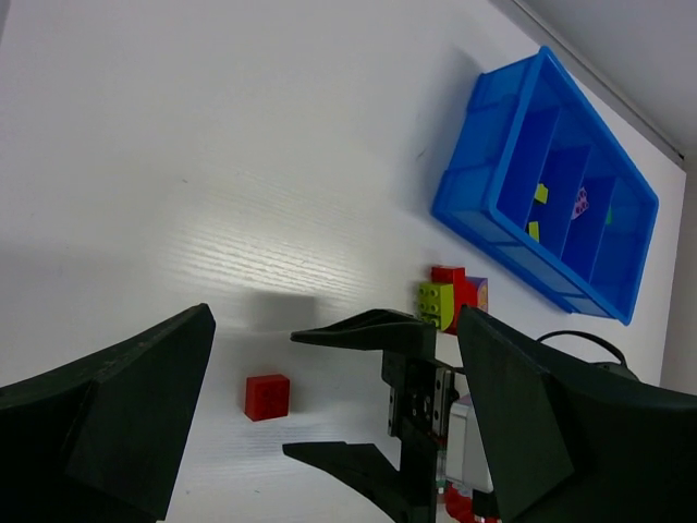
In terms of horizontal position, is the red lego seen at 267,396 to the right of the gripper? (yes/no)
No.
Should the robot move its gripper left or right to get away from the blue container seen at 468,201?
left
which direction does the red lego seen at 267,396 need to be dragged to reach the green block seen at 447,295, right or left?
right
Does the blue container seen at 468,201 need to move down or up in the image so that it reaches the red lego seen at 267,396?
down
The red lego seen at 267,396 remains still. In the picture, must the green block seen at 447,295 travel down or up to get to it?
down
